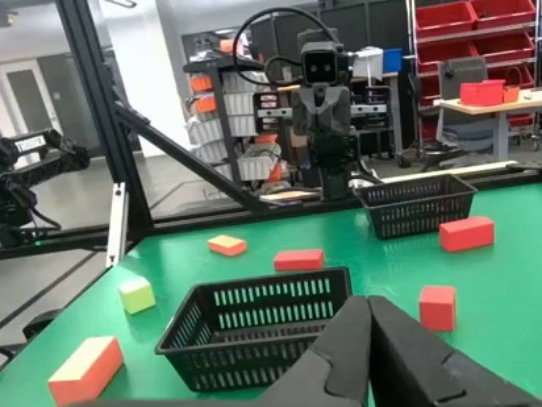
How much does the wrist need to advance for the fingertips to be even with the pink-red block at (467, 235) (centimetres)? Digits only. 39.8
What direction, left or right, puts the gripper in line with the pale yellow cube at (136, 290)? left
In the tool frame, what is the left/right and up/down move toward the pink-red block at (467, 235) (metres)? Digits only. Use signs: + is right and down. 0.162, 0.123
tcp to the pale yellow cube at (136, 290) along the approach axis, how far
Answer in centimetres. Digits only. 33.7
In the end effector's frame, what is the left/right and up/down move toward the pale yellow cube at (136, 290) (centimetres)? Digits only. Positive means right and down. -22.7, 16.7
